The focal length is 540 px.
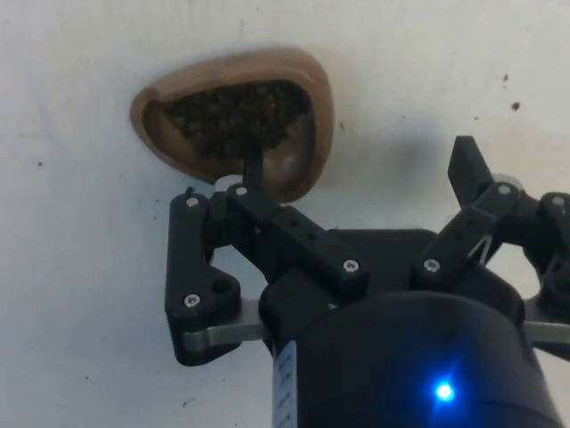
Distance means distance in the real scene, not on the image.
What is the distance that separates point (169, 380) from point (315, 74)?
0.886 feet

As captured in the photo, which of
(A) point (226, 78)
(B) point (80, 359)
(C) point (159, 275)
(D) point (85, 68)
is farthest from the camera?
(B) point (80, 359)

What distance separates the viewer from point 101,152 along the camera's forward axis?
28.9 centimetres

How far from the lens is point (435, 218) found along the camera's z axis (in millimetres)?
306

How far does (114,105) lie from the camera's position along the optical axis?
272 millimetres

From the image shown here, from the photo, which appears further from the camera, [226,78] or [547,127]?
[547,127]

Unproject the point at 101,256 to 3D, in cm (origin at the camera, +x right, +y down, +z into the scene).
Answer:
(-11.3, 2.0, 33.4)

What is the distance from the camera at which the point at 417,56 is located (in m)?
0.251

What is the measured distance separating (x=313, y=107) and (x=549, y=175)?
137 millimetres

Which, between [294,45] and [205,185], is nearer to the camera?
[294,45]

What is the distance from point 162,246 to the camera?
32.7cm

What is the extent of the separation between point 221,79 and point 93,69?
0.071 metres

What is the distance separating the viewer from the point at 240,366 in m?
0.394

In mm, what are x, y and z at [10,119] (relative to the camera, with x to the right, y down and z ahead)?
(-141, -53, 279)

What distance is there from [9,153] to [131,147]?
2.62 inches

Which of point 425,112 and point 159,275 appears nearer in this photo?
point 425,112

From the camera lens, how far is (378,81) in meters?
0.258

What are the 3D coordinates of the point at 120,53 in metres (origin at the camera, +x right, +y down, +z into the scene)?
(-0.078, -0.080, 0.255)

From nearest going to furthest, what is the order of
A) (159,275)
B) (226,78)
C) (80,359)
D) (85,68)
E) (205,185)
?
(226,78)
(85,68)
(205,185)
(159,275)
(80,359)

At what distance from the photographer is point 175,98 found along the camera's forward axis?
0.792 feet

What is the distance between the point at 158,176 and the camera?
0.972 feet

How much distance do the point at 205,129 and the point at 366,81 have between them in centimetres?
8.1

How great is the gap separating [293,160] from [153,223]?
9.7 cm
